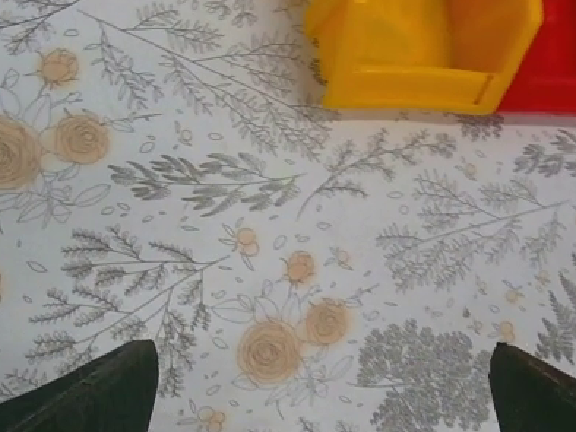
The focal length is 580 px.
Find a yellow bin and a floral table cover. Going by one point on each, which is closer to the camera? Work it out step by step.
Yellow bin: pixel (423, 21), depth ≈ 38.8 cm
Floral table cover: pixel (111, 165), depth ≈ 31.6 cm
Compare the depths: 31.6 < 38.8
Closer: floral table cover
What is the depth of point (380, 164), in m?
0.378
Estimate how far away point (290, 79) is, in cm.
35.4
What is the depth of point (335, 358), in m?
0.367
